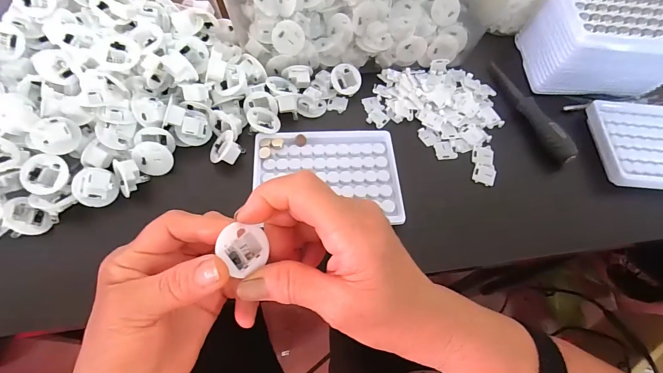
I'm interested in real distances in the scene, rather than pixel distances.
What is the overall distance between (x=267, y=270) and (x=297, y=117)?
0.638 ft

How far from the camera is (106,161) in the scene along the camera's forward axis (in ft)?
0.973

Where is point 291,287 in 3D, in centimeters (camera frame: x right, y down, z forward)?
(-2.2, 5.7, 19.1)

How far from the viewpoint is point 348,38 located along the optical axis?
0.353m

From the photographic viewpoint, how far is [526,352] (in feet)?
0.681

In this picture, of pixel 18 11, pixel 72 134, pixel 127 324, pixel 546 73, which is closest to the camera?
pixel 127 324

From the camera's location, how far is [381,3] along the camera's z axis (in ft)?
1.178

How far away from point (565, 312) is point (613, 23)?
912 millimetres

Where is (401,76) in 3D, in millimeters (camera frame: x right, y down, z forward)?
(77, -121, 373)

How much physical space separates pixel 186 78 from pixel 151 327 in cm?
21.4

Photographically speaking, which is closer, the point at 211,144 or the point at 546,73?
the point at 211,144

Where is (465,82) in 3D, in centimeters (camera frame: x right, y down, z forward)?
(15.1, -11.6, 38.2)

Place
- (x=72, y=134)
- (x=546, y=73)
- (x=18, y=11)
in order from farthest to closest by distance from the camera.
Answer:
1. (x=546, y=73)
2. (x=18, y=11)
3. (x=72, y=134)

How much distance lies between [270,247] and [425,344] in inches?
4.24

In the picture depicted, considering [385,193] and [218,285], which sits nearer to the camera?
[218,285]

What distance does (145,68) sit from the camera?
0.293 meters

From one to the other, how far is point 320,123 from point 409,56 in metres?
0.124

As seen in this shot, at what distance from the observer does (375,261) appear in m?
0.172

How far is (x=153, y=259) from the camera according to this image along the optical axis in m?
0.215

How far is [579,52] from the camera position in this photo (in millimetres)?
329

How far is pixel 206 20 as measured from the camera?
0.331 m

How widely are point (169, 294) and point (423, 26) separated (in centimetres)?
35.4

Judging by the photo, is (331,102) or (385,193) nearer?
(385,193)
